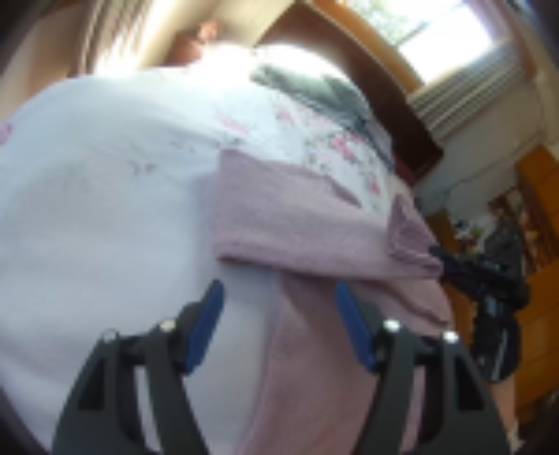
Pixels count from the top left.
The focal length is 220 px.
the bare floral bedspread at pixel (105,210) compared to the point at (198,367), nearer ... point at (198,367)
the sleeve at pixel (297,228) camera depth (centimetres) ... 21.1
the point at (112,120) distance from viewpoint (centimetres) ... 19.2
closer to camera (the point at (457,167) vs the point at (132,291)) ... point at (132,291)
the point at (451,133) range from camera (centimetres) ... 135.9
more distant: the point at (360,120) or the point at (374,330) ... point at (360,120)
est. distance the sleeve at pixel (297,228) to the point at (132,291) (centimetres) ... 16.1
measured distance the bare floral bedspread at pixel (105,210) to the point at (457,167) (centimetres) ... 254.6
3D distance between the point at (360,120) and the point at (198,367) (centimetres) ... 130.3
